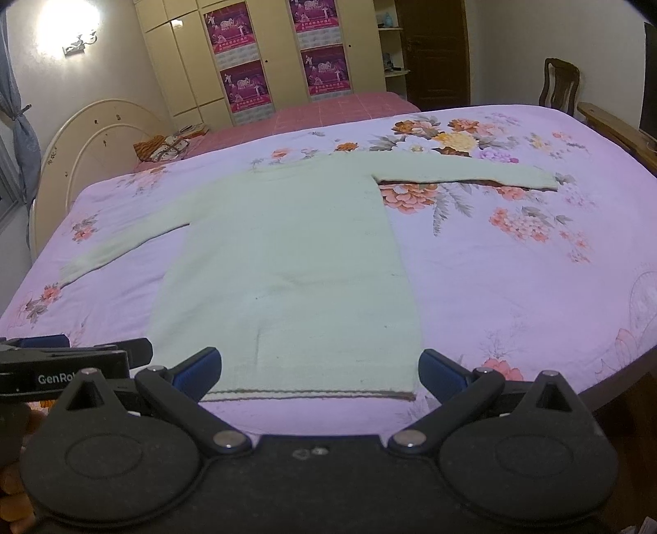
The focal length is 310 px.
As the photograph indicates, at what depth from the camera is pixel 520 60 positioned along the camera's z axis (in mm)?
1918

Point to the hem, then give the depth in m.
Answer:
[406, 395], 0.273 m

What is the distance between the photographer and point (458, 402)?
70 millimetres

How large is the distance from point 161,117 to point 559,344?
304.7 centimetres

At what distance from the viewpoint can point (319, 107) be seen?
2.00m

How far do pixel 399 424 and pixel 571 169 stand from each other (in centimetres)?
67.9

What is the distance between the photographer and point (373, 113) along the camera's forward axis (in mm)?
1685

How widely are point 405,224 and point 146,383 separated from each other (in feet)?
1.46

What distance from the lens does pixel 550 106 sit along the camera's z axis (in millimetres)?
1750

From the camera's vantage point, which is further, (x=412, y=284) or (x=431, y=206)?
(x=431, y=206)

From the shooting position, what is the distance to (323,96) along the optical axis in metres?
2.56

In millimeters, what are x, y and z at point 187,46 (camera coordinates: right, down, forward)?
(-1254, -2149, 2005)

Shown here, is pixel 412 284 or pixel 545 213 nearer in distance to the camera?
pixel 412 284

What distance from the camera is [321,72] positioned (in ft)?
7.85

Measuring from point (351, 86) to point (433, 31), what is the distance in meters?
1.34

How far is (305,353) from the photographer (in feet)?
1.07

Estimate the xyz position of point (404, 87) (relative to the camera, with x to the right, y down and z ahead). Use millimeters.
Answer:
(919, -2140, 2850)

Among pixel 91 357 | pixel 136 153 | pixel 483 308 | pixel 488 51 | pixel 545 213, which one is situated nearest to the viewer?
pixel 91 357
